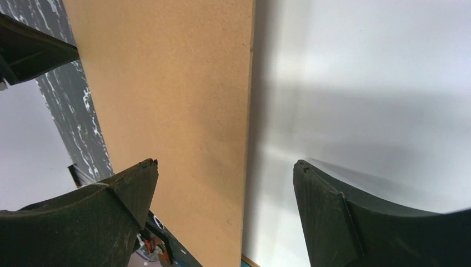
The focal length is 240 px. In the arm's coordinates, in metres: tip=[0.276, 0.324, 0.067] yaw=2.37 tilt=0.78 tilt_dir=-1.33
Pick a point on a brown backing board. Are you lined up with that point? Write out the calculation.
Brown backing board: pixel (165, 49)
Where the gripper would land if lowered vertically: (265, 136)
Offset right in the image ≈ -0.091 m
Offset up in the image ≈ 0.055 m
Image right, in the arm's axes = (cos(yaw), sin(yaw)) = (cos(2.37), sin(2.37)) = (-0.717, 0.697)
Image up, in the arm's axes = (-sin(yaw), cos(yaw)) = (-0.697, -0.717)
Move = offset right × image right + offset up × image up = -0.091 × (-0.717, 0.697) + 0.055 × (-0.697, -0.717) = (0.027, -0.103) m
New position = tip + move = (0.276, 0.324) + (0.027, -0.103) = (0.303, 0.221) m
Length of the move = √(0.027² + (-0.103)²) = 0.106 m
Lined up (within 0.02 m)? 0.106 ≥ 0.02, so no
